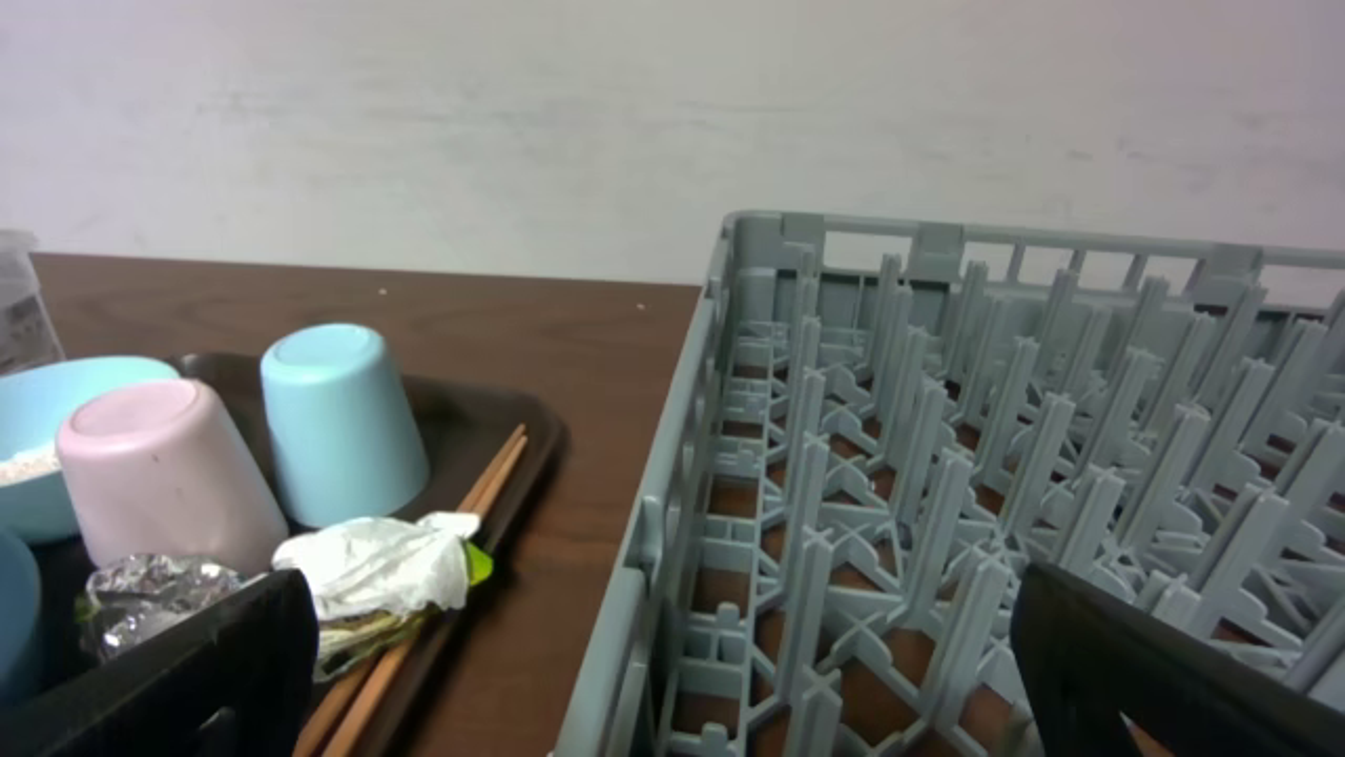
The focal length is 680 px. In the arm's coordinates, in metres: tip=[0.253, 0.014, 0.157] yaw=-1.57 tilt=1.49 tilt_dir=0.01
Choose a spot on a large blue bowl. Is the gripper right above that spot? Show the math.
Large blue bowl: pixel (49, 390)
Where the gripper would land: below the picture
Gap right in the picture ~ -0.326 m
Gap up in the picture ~ 0.234 m
Picture right, in the arm's axes = (cos(yaw), sin(yaw)) = (cos(-1.57), sin(-1.57)) = (0.001, -1.000)
Picture up, in the arm's axes = (-sin(yaw), cos(yaw)) = (1.000, 0.001)
Move = gap right * picture right + gap up * picture up = -0.326 * (0.001, -1.000) + 0.234 * (1.000, 0.001) = (0.234, 0.326) m
Goal = tip + move = (0.253, 0.014) + (0.234, 0.326) = (0.487, 0.340) m
Length of the move = sqrt(0.234**2 + 0.326**2) = 0.401 m
Lined up (within 0.02 m)? 0.401 >= 0.02, so no
